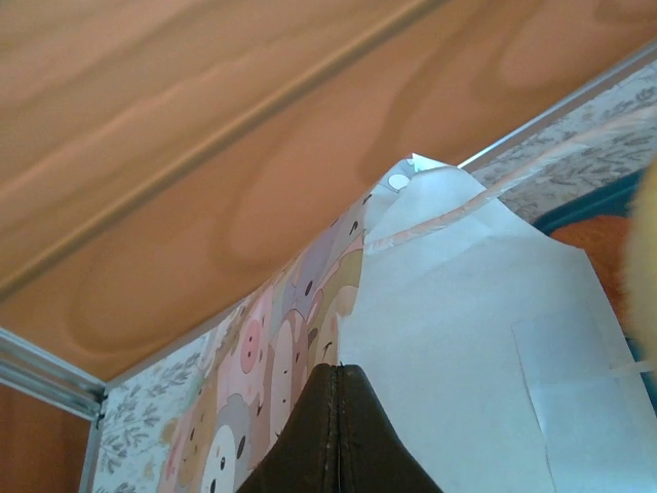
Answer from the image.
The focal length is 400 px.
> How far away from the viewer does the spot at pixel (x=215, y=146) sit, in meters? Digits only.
0.437
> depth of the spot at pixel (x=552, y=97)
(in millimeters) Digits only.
512
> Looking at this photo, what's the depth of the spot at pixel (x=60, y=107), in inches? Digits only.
14.6
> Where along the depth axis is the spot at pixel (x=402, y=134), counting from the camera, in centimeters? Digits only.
48.9
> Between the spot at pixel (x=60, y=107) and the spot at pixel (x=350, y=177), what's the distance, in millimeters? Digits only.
311
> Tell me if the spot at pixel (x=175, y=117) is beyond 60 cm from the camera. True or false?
False.
